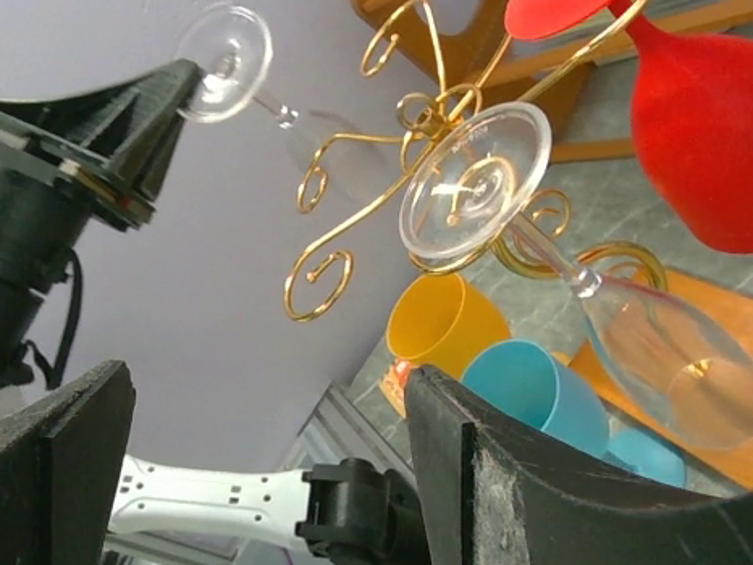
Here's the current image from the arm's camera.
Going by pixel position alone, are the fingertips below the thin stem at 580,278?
Yes.
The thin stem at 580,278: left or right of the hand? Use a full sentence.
With the gripper as reference, the thin stem at 580,278 sits to the right.
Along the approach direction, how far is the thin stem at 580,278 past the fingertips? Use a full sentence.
Along the gripper's pointing direction, the thin stem at 580,278 lies ahead of the fingertips by 10.3cm.
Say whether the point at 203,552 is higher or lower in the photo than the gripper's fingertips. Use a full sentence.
In the photo, the point at 203,552 appears lower than the gripper's fingertips.
